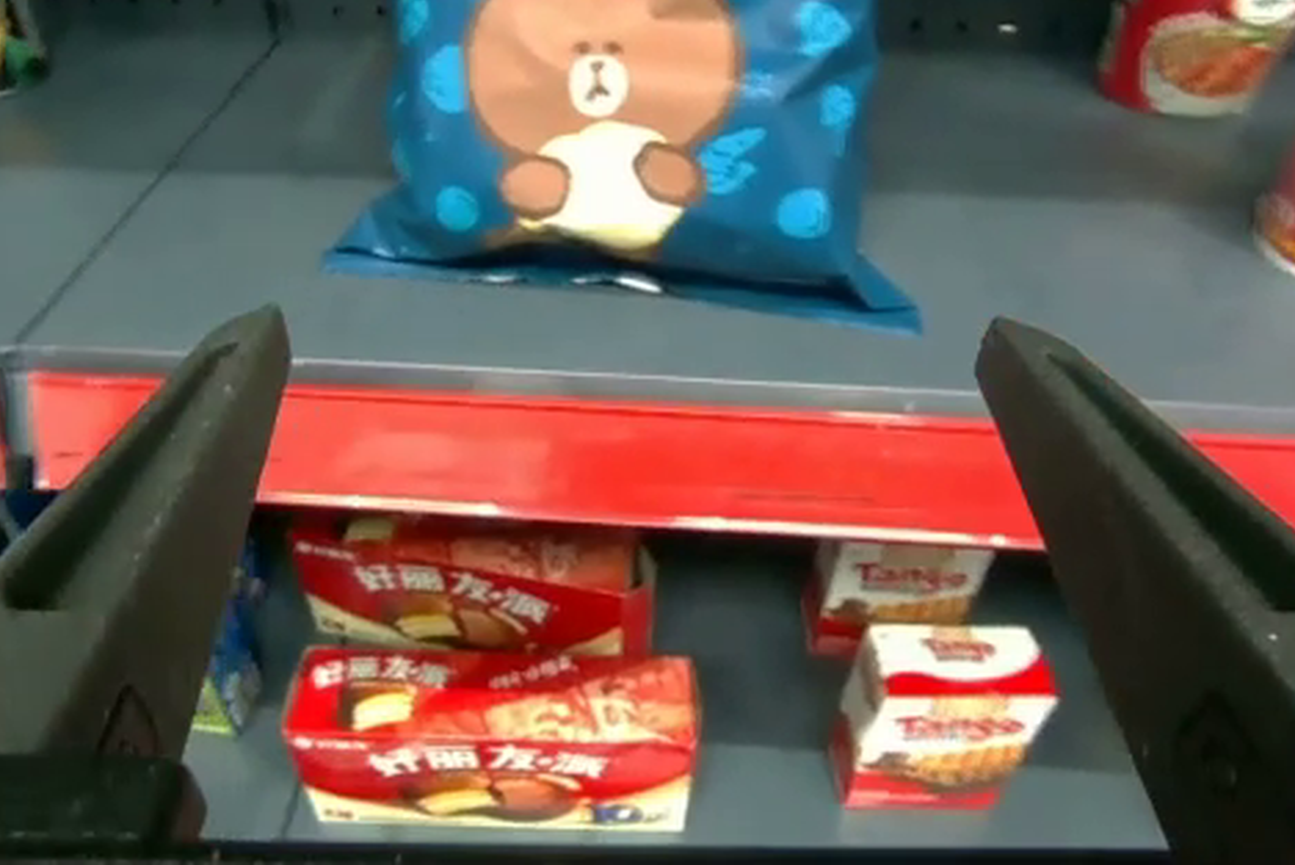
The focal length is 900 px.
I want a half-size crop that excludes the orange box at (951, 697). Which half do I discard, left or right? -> right
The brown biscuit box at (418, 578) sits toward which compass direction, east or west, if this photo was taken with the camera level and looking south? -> east
